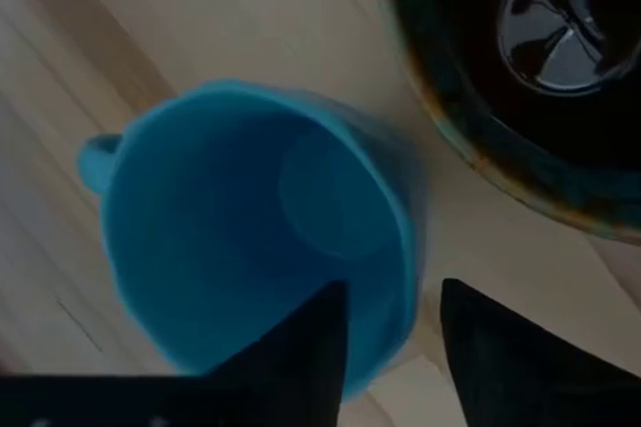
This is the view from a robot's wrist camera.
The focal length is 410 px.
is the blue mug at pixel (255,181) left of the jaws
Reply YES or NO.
YES.
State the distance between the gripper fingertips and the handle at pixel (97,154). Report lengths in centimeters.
9.7
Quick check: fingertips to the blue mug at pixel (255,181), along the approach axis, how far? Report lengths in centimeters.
7.0
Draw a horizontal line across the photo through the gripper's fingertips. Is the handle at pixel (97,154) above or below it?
Above.
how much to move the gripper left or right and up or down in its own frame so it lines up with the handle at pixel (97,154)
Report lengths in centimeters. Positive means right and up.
[-8.8, 3.5]
